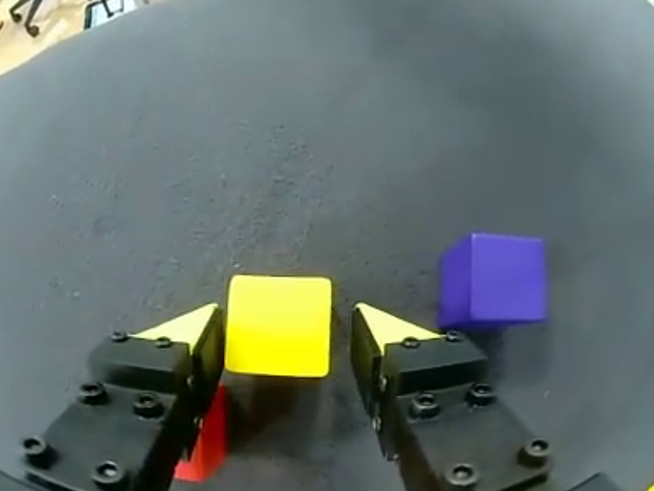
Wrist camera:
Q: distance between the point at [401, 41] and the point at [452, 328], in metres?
0.148 metres
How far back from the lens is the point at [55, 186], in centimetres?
13.9 centimetres
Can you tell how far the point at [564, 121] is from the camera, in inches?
6.4 inches
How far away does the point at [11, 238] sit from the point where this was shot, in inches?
5.1 inches
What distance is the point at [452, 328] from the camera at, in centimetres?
12.9 centimetres
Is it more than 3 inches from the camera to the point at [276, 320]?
yes
